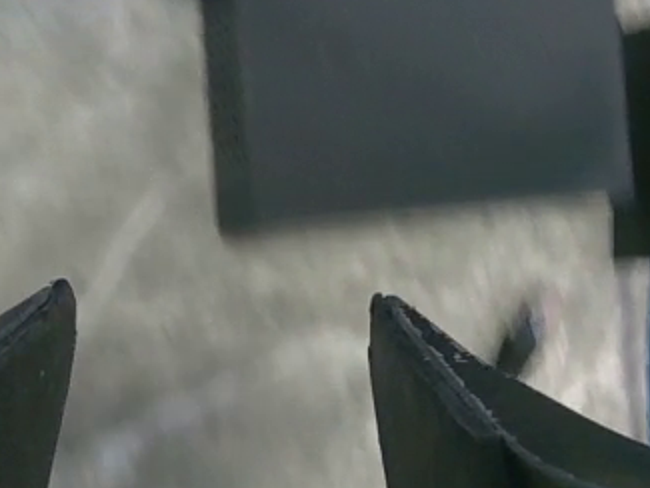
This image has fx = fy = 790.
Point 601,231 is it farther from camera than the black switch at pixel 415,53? yes
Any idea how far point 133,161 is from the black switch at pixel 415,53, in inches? 3.6
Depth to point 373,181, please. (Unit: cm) 23.2
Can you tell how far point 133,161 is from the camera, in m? 0.216
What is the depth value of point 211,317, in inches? 9.0
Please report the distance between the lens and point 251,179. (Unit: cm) 21.0
